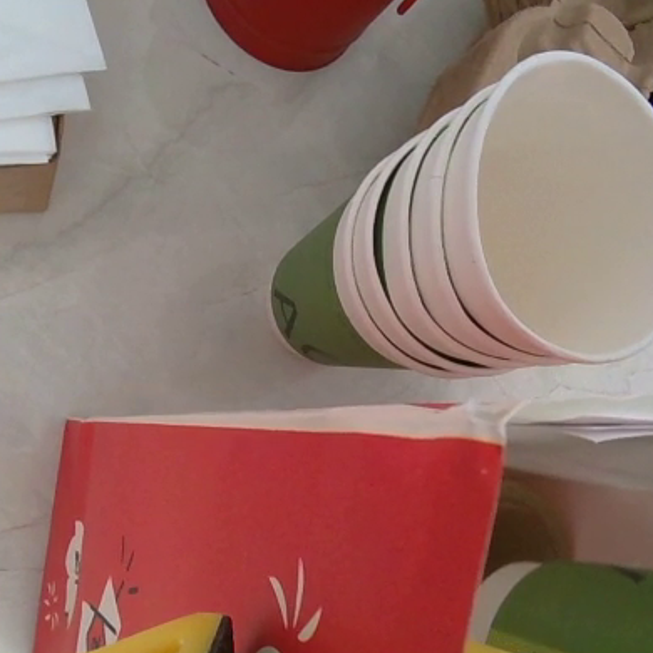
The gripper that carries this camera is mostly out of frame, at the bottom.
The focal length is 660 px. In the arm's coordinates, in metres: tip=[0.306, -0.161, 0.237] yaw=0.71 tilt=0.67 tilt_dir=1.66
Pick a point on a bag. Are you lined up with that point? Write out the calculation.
Bag: pixel (313, 632)
Going straight down, the gripper lands at: (82, 513)
Gap right in the picture: about -0.006 m, after correcting for the viewing angle (in raw pixels, the point is right of the landing spot)
Gap up in the picture: about 0.008 m, after correcting for the viewing angle (in raw pixels, the point is below the landing spot)
Picture right, in the arm's axes = (cos(yaw), sin(yaw)) = (cos(0.71), sin(0.71)) = (0.758, 0.652)
Picture up, in the arm's axes = (-sin(yaw), cos(yaw)) = (-0.652, 0.758)
Move = gap right * picture right + gap up * picture up = -0.006 * (0.758, 0.652) + 0.008 * (-0.652, 0.758) = (-0.010, 0.002) m
Target = tip + move = (0.306, -0.161) + (-0.010, 0.002) = (0.296, -0.159) m
Distance to move = sqrt((-0.010)^2 + 0.002^2) = 0.010 m
Lined up (within 0.02 m)? 0.010 < 0.02, so yes
